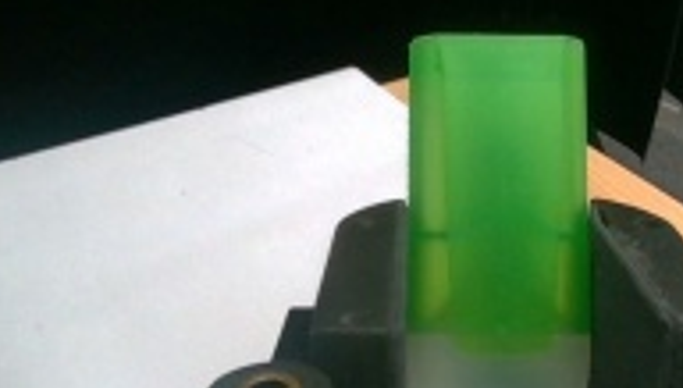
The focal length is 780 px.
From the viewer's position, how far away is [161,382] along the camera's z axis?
34.4 centimetres

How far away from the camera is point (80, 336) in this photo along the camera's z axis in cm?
37.1

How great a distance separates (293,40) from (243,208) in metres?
0.698

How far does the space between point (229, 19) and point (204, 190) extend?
61.4 cm

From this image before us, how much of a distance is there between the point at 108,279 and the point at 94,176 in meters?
0.099

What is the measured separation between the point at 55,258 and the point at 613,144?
4.140ft

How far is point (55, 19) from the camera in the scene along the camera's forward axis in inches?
35.45

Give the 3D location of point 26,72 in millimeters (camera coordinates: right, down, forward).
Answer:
(-346, -133, 907)

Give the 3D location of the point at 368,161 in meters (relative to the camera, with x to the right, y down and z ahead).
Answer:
(0.018, -0.020, 0.482)

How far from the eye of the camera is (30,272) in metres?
0.410

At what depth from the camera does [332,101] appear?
546 mm

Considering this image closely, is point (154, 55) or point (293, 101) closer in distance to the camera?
point (293, 101)

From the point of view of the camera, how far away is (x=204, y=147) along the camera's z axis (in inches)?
19.78

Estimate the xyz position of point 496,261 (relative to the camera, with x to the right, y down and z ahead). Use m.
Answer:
(0.017, 0.007, 0.084)

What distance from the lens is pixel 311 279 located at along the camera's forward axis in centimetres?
39.5

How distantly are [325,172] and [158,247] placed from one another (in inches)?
4.30

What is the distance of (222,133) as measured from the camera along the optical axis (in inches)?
20.40

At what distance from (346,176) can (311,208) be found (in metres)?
0.038

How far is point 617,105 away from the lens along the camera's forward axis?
140.7 cm
